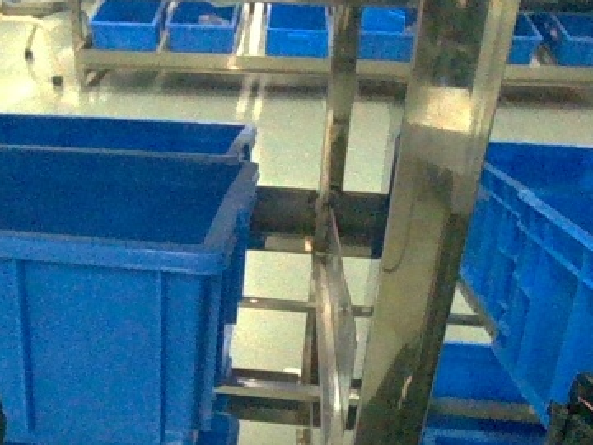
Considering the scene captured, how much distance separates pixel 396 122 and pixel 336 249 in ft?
2.101

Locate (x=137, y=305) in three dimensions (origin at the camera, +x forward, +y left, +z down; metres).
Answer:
(0.433, 0.106, 0.055)

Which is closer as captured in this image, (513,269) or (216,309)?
(216,309)

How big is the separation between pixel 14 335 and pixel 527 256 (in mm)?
446

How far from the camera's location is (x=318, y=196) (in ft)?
3.730

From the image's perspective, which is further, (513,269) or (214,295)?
(513,269)

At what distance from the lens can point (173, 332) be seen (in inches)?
17.37

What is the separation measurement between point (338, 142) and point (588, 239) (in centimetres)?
60.5

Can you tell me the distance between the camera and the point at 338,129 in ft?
3.522

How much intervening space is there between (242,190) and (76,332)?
21.4cm

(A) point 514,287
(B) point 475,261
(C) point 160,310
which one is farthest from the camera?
(B) point 475,261

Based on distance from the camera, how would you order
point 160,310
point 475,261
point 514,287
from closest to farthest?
1. point 160,310
2. point 514,287
3. point 475,261

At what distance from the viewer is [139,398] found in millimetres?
458

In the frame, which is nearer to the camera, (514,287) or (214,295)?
(214,295)

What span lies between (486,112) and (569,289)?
12.25 inches

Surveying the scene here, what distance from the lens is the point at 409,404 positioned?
365 mm

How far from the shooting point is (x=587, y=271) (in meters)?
0.517

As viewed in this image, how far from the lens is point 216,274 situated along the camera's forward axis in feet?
1.377

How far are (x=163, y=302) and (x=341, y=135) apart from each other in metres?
0.694

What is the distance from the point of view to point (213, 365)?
1.568 ft

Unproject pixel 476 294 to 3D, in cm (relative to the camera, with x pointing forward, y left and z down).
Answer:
(77.7, -20.2, 8.2)

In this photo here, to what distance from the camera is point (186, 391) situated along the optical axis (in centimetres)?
45.8

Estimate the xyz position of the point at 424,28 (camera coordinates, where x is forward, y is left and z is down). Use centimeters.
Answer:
(27.2, -4.9, -7.6)
